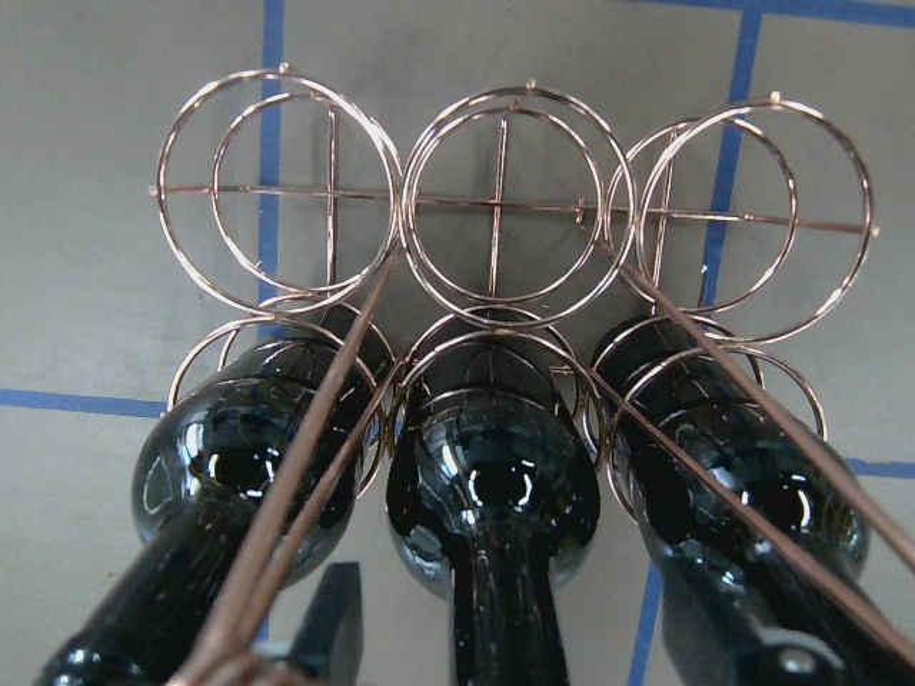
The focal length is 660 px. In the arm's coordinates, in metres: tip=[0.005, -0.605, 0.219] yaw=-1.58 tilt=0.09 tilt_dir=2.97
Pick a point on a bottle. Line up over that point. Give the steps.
Bottle: at (493, 500)
Going straight down, the gripper lands at: (511, 587)
Error right in the picture ≈ -0.003 m
Error up in the picture ≈ 0.009 m
Picture right, in the arm's axes = (cos(yaw), sin(yaw)) = (cos(-1.58), sin(-1.58)) = (-0.009, -1.000)
Picture up, in the arm's axes = (-sin(yaw), cos(yaw)) = (1.000, -0.009)
Move = error right × picture right + error up × picture up = -0.003 × (-0.009, -1.000) + 0.009 × (1.000, -0.009) = (0.009, 0.003) m
Goal = tip + move = (0.005, -0.605) + (0.009, 0.003) = (0.014, -0.602) m
Distance to move = √(0.009² + 0.003²) = 0.009 m
Lined up before moving (within 0.02 m)? 0.009 < 0.02, so yes
